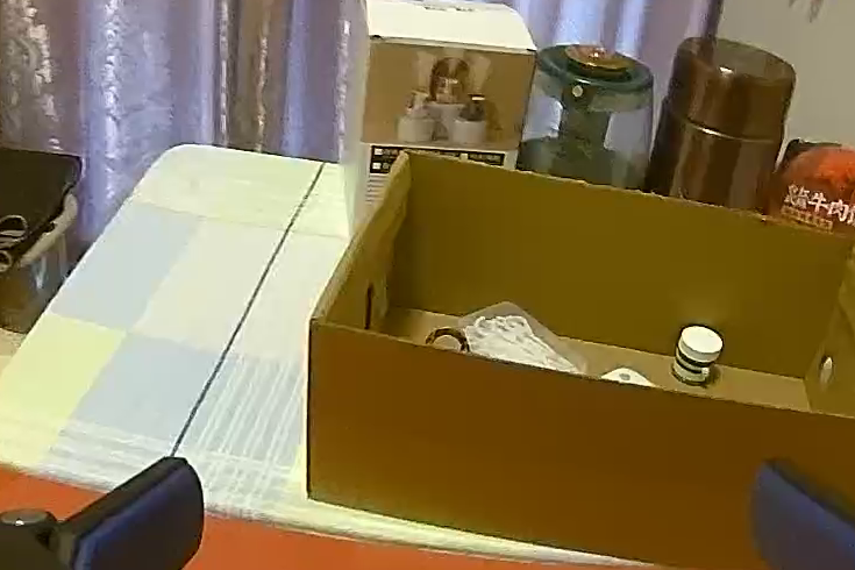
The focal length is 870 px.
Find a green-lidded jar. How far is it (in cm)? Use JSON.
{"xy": [591, 107], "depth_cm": 68.7}
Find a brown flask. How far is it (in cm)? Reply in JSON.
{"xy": [727, 125], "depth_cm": 69.4}
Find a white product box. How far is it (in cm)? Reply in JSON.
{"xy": [443, 97], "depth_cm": 66.2}
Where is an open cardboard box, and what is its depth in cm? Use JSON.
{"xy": [619, 449], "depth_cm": 42.2}
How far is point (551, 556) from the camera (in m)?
0.464
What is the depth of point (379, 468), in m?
0.453
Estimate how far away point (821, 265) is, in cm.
58.3
